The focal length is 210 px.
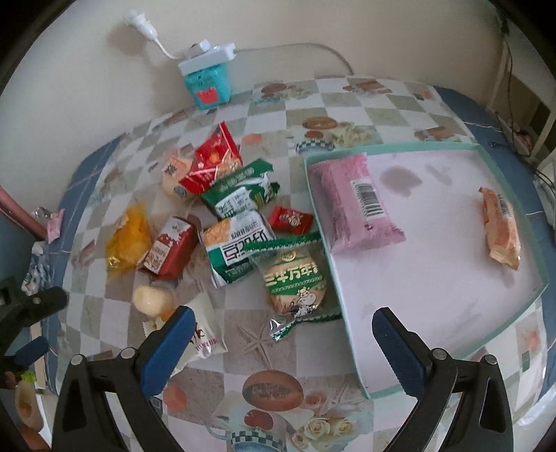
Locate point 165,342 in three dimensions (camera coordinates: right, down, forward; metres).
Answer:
(-0.048, 0.040, 0.072)

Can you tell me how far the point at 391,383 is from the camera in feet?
0.450

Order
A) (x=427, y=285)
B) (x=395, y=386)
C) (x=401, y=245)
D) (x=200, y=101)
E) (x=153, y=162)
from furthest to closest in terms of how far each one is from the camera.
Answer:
(x=200, y=101) > (x=153, y=162) > (x=401, y=245) > (x=427, y=285) > (x=395, y=386)

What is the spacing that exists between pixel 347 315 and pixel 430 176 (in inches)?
7.99

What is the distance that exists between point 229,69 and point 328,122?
0.278m

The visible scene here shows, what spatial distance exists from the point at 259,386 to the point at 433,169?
0.318m

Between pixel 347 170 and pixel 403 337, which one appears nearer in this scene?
pixel 403 337

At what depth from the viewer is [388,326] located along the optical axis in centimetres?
8.4

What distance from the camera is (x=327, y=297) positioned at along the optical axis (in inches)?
6.80

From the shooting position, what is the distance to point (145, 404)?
39 mm

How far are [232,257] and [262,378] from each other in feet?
0.362

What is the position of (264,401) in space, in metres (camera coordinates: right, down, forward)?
(-0.015, 0.136, 0.150)

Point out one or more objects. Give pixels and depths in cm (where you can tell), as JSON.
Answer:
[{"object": "pink packet", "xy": [353, 204], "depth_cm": 16.9}, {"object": "round green-labelled biscuit pack", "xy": [294, 282], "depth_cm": 16.2}, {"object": "shallow green-rimmed tray", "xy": [514, 312]}, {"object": "red carton", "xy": [169, 248], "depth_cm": 20.0}, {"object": "checked tablecloth", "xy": [284, 114], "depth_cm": 30.4}, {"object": "orange packet", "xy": [502, 233]}]

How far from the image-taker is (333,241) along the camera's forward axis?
0.590 ft

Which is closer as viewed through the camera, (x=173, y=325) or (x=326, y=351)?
(x=173, y=325)

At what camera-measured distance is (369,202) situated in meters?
0.165

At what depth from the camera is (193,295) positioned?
202 millimetres

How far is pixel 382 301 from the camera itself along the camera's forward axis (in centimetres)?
16.9
